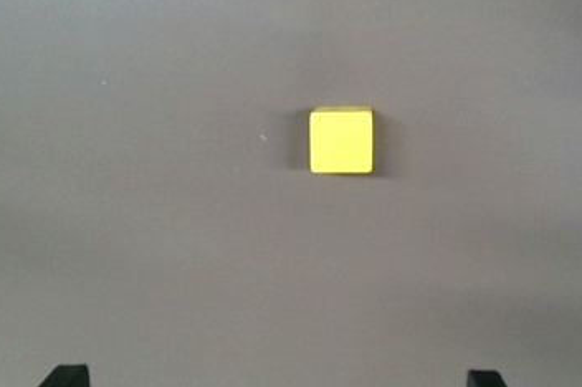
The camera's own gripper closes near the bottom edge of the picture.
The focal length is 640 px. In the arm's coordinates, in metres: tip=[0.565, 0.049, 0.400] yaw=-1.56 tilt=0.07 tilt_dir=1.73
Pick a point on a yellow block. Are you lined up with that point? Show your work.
Yellow block: pixel (343, 129)
Going straight down, the gripper lands at: (339, 171)
Error right in the picture ≈ 0.003 m
Error up in the picture ≈ 0.034 m
Picture right, in the arm's axes = (cos(yaw), sin(yaw)) = (cos(-1.56), sin(-1.56)) = (0.011, -1.000)
Picture up, in the arm's axes = (-sin(yaw), cos(yaw)) = (1.000, 0.011)
Move = error right × picture right + error up × picture up = 0.003 × (0.011, -1.000) + 0.034 × (1.000, 0.011) = (0.034, -0.003) m
Goal = tip + move = (0.565, 0.049) + (0.034, -0.003) = (0.599, 0.046) m
Length of the move = √(0.034² + (-0.003)²) = 0.034 m
Lined up (within 0.02 m)? 0.034 ≥ 0.02, so no
